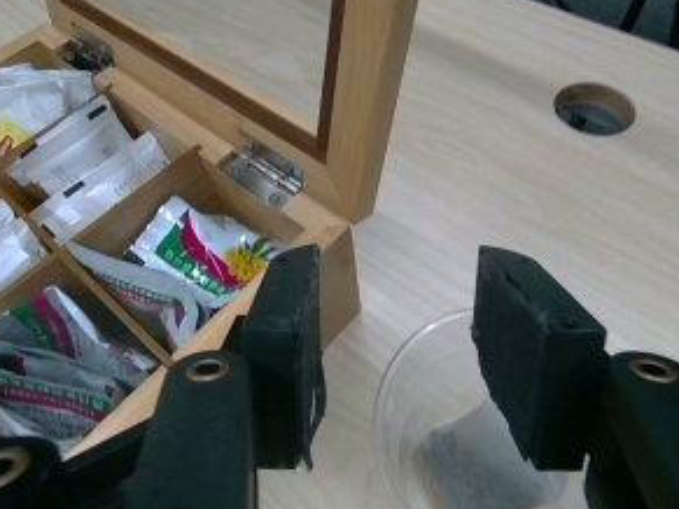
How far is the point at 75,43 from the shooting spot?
0.276m

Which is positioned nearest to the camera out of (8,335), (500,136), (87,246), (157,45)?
(8,335)

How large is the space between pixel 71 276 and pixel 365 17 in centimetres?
14.6

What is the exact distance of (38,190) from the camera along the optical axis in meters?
0.244

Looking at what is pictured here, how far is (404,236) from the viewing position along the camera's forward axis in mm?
279

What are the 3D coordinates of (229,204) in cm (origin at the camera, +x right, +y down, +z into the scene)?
(-4.9, -2.3, 23.2)

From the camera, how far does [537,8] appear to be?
1.243 feet

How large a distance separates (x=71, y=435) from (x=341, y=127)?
13.7 centimetres

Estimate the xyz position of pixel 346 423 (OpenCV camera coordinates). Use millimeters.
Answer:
(3, 76, 227)

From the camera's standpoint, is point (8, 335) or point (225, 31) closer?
point (8, 335)

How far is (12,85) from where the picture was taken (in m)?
0.269

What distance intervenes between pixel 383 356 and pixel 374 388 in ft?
0.054

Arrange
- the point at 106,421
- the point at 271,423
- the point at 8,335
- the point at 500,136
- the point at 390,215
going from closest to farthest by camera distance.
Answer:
the point at 271,423
the point at 106,421
the point at 8,335
the point at 390,215
the point at 500,136

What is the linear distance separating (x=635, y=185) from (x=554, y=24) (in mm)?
156

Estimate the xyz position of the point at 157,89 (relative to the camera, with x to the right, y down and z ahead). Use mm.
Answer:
(-87, -79, 245)

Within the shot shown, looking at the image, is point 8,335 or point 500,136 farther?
point 500,136

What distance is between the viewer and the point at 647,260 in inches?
10.11

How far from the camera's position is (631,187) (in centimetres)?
28.2

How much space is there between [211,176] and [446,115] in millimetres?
169

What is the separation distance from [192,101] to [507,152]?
0.184m

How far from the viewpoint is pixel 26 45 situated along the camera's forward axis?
27.6cm

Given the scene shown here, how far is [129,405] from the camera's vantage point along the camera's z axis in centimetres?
16.2

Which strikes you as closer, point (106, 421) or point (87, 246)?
point (106, 421)
